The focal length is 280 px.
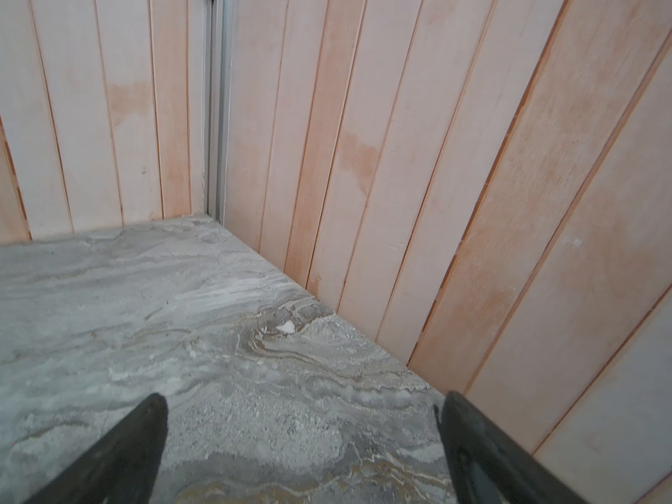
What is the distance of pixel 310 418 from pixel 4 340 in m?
0.276

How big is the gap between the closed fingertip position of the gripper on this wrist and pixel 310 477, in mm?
145

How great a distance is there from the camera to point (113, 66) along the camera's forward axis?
34.9cm

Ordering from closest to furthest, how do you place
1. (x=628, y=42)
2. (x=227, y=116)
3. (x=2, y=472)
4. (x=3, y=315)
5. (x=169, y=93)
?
(x=2, y=472) → (x=628, y=42) → (x=3, y=315) → (x=169, y=93) → (x=227, y=116)

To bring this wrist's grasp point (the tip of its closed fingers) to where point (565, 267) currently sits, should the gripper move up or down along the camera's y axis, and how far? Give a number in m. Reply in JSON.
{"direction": "up", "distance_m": 0.037}

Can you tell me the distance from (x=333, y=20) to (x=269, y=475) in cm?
41.7

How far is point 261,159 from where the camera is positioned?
44.2 cm

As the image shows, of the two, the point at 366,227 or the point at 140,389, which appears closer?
the point at 140,389

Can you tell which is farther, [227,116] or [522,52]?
[227,116]

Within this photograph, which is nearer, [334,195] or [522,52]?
[522,52]

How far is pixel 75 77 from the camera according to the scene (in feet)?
1.063

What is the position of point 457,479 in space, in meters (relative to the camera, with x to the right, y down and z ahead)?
(0.033, 0.060, 0.085)

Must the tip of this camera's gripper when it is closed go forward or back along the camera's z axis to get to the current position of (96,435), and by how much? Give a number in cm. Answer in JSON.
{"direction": "forward", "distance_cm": 8.7}

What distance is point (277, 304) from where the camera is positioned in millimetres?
349

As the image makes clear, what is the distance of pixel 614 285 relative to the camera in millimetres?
242

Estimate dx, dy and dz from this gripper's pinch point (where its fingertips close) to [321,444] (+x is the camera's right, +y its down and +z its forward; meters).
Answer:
(-0.001, 0.091, 0.127)

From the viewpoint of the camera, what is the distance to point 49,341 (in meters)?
0.228

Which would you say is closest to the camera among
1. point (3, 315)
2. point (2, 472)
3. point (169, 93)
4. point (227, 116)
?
point (2, 472)

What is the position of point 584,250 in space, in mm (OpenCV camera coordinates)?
(194, -1, 247)

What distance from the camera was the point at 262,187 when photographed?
0.454m

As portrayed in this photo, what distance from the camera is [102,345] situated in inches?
9.41

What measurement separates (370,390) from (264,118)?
14.71 inches

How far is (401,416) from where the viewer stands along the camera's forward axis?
0.861 feet

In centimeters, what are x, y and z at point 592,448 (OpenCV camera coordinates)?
(21.7, 15.7, 27.2)

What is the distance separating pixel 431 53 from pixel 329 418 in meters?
0.324

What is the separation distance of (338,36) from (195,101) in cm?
26.6

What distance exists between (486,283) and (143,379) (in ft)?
1.066
